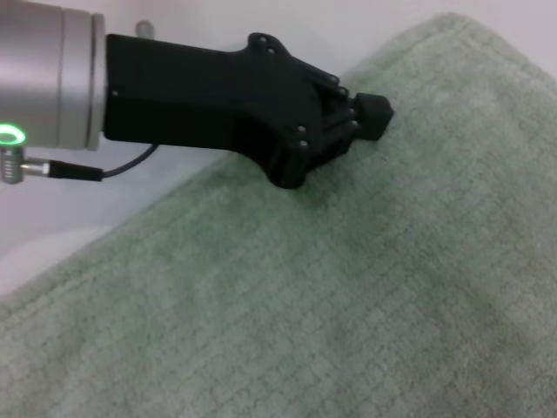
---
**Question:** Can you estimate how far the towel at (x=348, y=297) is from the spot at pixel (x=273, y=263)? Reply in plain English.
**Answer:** Around 4.0 centimeters, point to point.

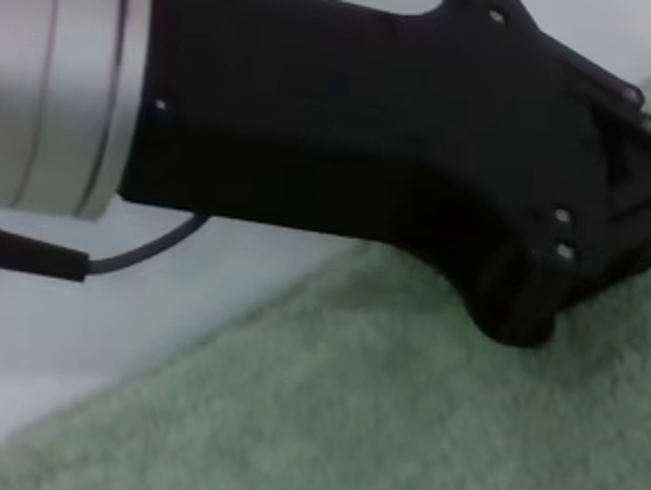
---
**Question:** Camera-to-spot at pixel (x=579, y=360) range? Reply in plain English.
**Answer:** Close to 29.0 centimeters.

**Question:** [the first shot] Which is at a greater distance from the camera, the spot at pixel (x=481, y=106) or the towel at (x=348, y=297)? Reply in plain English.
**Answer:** The spot at pixel (x=481, y=106) is deeper.

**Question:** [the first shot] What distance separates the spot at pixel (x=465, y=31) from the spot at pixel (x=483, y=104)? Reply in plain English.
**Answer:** They're about 5.3 centimeters apart.

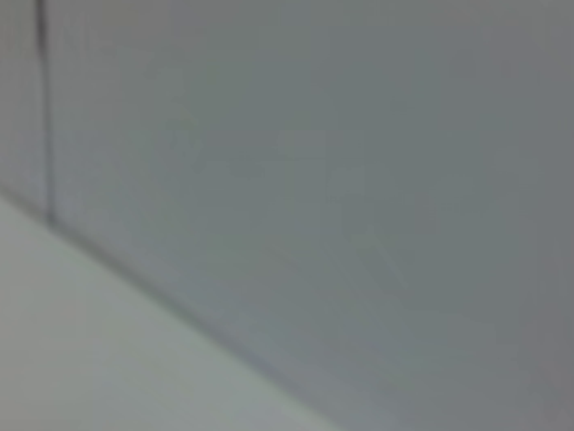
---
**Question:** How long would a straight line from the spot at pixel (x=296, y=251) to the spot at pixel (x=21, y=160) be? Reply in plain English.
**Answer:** Roughly 21.1 centimeters.

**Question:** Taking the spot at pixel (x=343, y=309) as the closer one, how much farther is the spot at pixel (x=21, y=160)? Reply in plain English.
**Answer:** That's about 13.4 centimeters.

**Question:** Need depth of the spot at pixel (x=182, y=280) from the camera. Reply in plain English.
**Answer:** Looks like 52.7 centimeters.

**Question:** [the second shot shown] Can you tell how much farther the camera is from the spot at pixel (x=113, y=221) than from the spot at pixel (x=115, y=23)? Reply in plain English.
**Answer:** Just about 10.2 centimeters.

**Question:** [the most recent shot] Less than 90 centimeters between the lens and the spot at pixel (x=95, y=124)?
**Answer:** Yes

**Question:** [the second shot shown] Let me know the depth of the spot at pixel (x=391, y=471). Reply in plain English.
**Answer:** Approximately 28.2 centimeters.

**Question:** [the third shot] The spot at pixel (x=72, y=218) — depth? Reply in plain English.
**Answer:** 57.6 centimeters, roughly.

